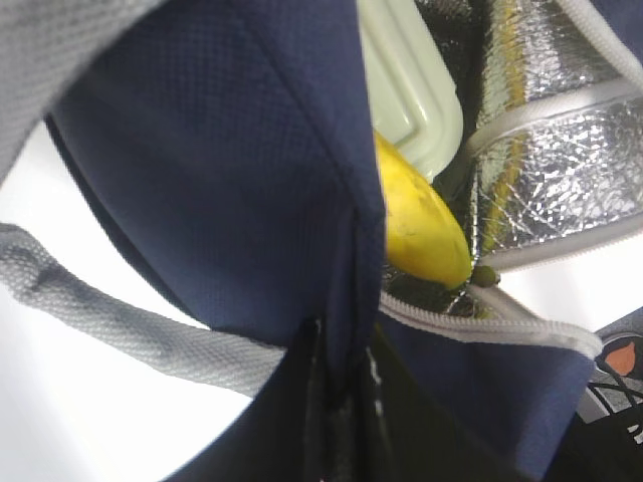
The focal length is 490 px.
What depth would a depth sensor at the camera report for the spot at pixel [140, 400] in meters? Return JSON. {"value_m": 0.327}
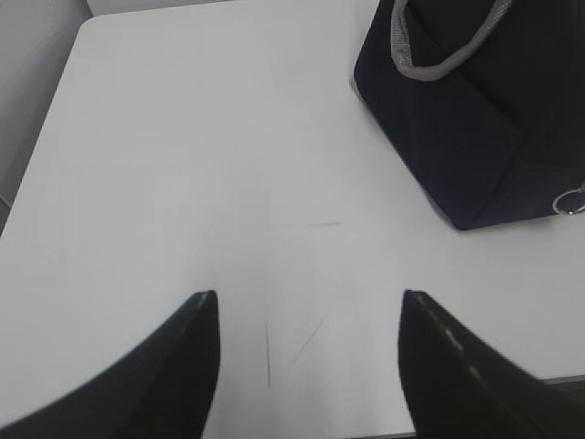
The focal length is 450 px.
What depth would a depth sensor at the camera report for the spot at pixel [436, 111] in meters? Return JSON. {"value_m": 0.420}
